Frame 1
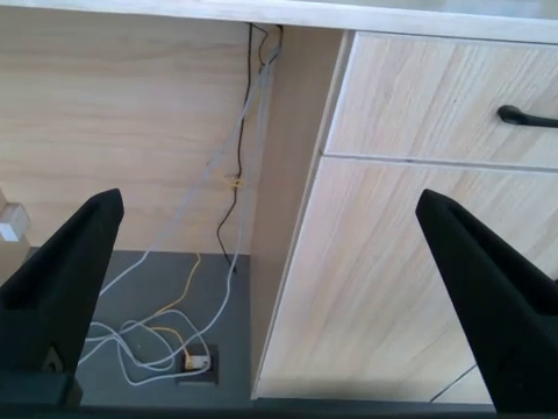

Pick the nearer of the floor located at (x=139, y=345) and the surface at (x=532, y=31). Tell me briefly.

The surface at (x=532, y=31) is nearer the lens.

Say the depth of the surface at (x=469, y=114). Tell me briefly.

Close to 0.380 m.

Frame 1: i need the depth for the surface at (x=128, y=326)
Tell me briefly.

1.087 m.

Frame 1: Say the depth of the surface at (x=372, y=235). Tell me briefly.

I'd say 0.503 m.

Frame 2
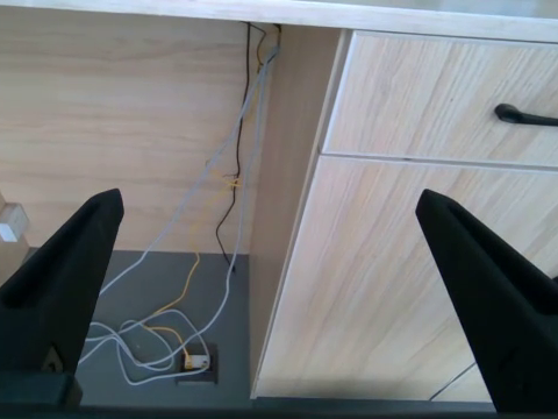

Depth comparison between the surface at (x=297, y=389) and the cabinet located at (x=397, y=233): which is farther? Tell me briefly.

Farther: the surface at (x=297, y=389)

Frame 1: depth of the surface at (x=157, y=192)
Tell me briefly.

Approximately 1.095 m.

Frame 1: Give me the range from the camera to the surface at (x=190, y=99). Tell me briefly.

Maybe 0.900 m.

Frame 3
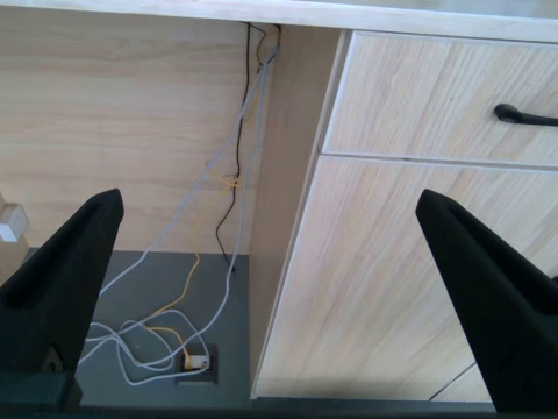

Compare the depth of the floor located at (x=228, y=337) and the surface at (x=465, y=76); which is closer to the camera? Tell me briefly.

I'd say the surface at (x=465, y=76).

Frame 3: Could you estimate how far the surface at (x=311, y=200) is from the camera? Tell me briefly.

0.457 m from the camera.

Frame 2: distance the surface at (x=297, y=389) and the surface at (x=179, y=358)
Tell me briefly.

roughly 0.345 m

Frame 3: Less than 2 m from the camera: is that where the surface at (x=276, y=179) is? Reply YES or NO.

YES

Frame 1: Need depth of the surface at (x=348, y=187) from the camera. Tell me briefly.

Around 0.439 m.

